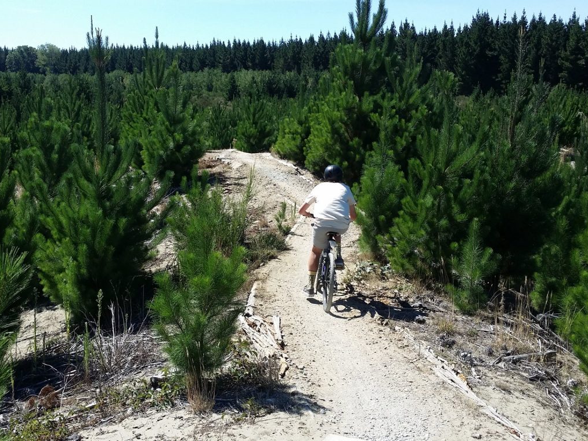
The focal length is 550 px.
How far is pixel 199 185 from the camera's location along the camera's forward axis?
7.86 metres

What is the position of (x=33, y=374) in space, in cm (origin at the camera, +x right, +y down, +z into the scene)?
(-249, 147, 525)

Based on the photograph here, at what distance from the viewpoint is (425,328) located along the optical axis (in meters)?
5.92

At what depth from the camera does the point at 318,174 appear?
14.4m

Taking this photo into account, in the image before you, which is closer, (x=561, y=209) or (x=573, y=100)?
(x=561, y=209)

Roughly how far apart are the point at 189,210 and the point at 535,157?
4.71 m

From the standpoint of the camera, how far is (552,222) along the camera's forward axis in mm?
6824

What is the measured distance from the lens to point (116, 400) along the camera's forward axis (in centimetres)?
434

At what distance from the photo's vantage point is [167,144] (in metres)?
11.7

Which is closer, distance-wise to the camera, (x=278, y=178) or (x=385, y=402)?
(x=385, y=402)

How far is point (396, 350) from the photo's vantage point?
539 cm

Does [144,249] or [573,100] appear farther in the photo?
[573,100]

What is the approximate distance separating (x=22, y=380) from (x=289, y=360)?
2528 mm

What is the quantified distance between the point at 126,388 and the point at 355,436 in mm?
1885

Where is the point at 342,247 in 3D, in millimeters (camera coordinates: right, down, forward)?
(804, 445, 9006)

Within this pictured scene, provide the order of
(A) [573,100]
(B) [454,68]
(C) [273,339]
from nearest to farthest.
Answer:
(C) [273,339] → (A) [573,100] → (B) [454,68]

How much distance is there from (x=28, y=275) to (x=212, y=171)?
353 inches

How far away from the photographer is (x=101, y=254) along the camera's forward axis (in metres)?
6.01

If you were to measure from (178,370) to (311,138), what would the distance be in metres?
10.2

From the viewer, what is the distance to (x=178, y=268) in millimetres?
7156

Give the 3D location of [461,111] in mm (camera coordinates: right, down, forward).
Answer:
(4603, -2986, 14945)

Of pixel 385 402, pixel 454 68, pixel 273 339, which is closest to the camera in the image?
pixel 385 402

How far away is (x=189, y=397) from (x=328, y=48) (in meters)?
79.1
